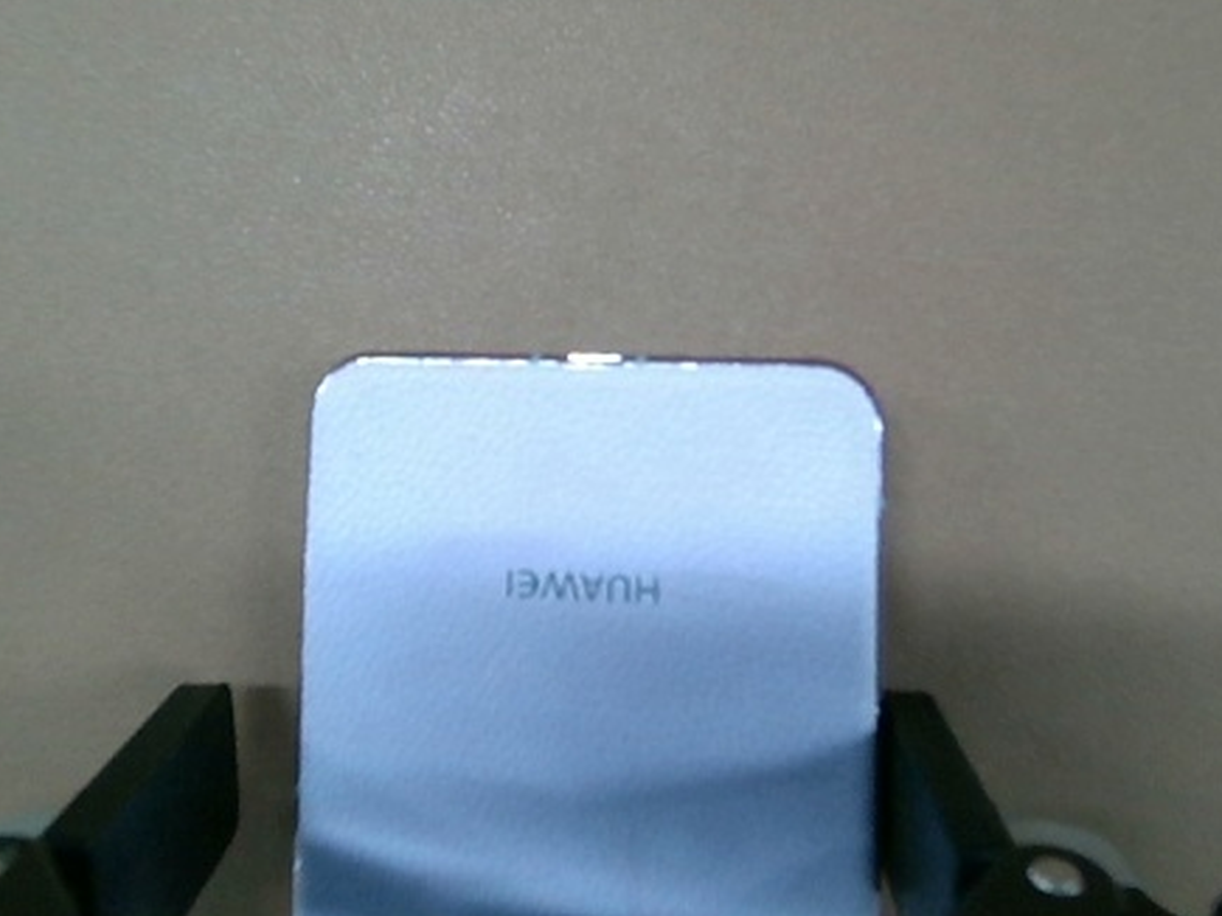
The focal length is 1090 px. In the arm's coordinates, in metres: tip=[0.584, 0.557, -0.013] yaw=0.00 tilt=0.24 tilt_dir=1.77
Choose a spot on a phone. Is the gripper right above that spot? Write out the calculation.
Phone: pixel (588, 717)
Going straight down, the gripper lands at: (564, 717)
Offset right in the picture ≈ 0.006 m
Offset up in the picture ≈ 0.006 m
Picture right, in the arm's axes = (cos(yaw), sin(yaw)) = (cos(0.00), sin(0.00)) = (1.000, 0.000)
Picture up, in the arm's axes = (-sin(yaw), cos(yaw)) = (0.000, 1.000)
Move = offset right × picture right + offset up × picture up = 0.006 × (1.000, 0.000) + 0.006 × (0.000, 1.000) = (0.006, 0.006) m
Goal = tip + move = (0.584, 0.557) + (0.006, 0.006) = (0.590, 0.563) m
Distance to move = √(0.006² + 0.006²) = 0.008 m
Lined up (within 0.02 m)? 0.008 < 0.02, so yes
